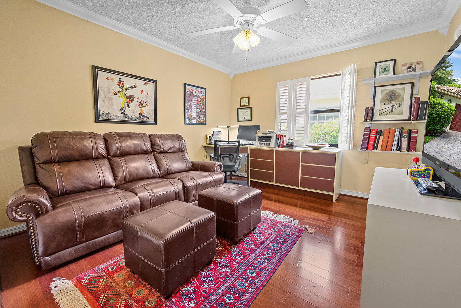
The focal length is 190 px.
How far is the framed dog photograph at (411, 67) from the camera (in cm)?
258.2
